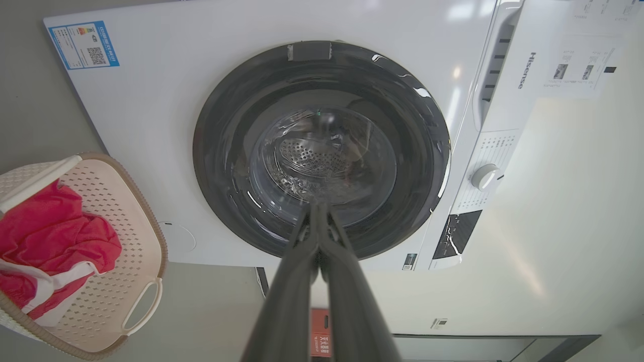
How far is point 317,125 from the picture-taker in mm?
514

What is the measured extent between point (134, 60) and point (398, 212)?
1.963ft

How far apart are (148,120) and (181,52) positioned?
0.523 ft

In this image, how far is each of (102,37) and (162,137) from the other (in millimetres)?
193

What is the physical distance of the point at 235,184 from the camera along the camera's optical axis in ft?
1.76

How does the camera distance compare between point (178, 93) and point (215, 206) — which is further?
point (215, 206)

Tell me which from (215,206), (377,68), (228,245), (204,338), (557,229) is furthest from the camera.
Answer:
(204,338)

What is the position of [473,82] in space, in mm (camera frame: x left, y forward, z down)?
(-269, 436, -198)

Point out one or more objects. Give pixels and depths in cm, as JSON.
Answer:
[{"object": "basket", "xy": [125, 236], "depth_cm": 49.1}]

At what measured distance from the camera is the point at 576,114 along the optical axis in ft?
1.95

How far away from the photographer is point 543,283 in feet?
3.23

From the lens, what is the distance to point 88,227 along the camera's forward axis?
43.9cm

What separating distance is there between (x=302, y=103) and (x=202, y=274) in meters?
0.84

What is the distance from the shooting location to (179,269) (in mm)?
838

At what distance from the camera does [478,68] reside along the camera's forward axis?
0.42 metres

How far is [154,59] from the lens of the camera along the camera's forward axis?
42.6 cm

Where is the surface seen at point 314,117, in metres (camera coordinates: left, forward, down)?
(0.018, 0.502, -0.151)

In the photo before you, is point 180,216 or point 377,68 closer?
point 377,68
